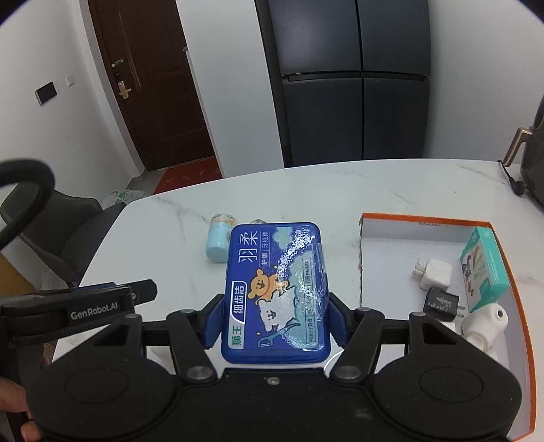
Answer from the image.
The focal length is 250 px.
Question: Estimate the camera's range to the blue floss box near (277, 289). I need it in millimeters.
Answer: Approximately 125 millimeters.

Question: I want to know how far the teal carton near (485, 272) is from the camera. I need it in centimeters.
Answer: Approximately 23.0 centimeters.

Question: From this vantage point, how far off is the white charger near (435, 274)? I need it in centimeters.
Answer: Approximately 27.8 centimeters.

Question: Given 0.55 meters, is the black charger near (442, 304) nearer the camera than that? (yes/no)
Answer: Yes.

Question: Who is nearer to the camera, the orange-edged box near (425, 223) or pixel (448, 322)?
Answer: Pixel (448, 322).

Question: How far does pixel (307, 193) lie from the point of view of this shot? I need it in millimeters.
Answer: Approximately 481 millimeters.

